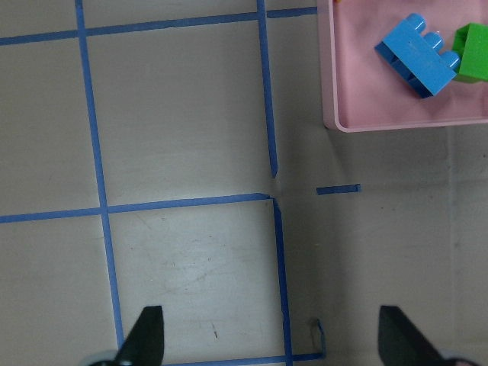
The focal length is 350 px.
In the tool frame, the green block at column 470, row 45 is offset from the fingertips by 259 mm to the right, 196 mm up and 295 mm forward.
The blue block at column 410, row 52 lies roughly 396 mm from the fingertips.
